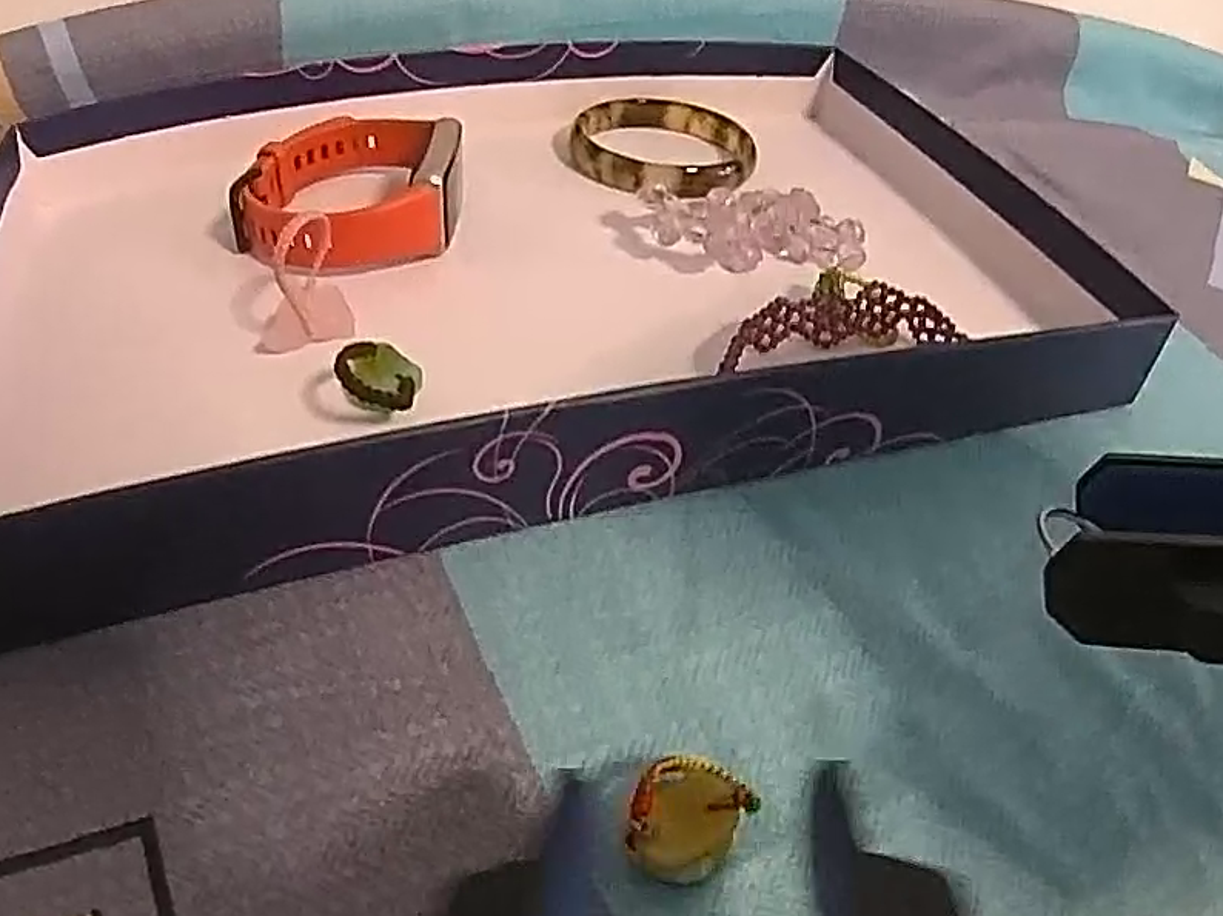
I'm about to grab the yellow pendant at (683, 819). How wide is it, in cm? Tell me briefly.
The breadth of the yellow pendant at (683, 819) is about 1.7 centimeters.
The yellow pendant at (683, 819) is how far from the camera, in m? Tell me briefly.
Measured from the camera, the yellow pendant at (683, 819) is 0.134 meters away.
